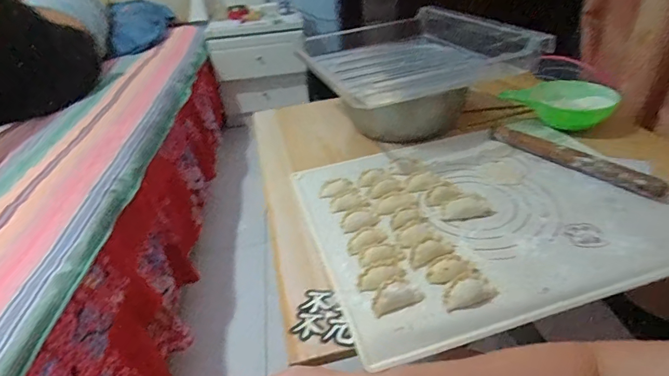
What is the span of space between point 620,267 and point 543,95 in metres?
0.416

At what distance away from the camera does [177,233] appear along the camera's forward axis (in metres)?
1.113

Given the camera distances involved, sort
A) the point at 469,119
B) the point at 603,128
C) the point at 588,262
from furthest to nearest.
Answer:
1. the point at 469,119
2. the point at 603,128
3. the point at 588,262

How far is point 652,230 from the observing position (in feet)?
1.741

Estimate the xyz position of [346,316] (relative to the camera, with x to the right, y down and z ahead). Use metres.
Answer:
(0.014, 0.143, 0.461)

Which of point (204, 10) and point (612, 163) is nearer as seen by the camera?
point (612, 163)

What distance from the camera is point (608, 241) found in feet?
1.716

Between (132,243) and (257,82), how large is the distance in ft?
4.217

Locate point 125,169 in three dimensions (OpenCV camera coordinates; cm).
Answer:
(-46.8, -4.1, 92.5)

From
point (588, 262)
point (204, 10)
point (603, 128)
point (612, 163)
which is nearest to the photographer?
point (588, 262)

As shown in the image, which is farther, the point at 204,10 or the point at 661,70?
the point at 204,10

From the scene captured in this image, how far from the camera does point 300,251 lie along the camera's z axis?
23.90 inches

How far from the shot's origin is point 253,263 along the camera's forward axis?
1209 millimetres

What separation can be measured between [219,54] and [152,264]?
1.201m

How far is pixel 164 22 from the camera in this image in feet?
6.499

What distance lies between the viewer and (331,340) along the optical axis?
438 mm

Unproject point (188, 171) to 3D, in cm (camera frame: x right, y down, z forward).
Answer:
(-48.3, -5.4, 136.6)

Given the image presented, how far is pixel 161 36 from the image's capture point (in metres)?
1.911

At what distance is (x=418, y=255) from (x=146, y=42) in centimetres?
174.8

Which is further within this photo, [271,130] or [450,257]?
[271,130]

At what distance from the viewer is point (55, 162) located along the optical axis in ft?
2.913

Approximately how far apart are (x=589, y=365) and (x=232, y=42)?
6.080 feet

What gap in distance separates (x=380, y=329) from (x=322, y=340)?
6.3 cm
